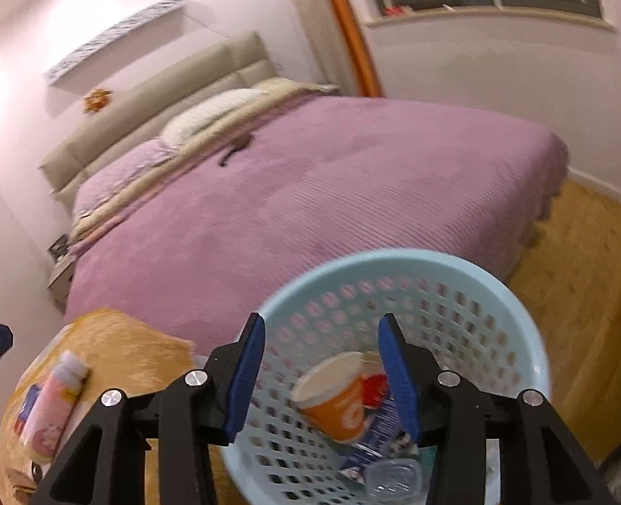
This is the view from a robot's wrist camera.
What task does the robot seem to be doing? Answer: putting items into a basket
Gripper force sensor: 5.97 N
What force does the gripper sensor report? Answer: 5.97 N
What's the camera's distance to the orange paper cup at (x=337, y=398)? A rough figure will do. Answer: Around 31 cm.
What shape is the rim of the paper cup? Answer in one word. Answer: round
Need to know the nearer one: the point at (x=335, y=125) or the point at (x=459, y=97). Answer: the point at (x=335, y=125)
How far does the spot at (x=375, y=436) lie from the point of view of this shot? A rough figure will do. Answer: About 30 cm from the camera.
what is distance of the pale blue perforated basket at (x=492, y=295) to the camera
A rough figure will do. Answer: The pale blue perforated basket at (x=492, y=295) sits about 21 cm away.
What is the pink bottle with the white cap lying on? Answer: the yellow cloth
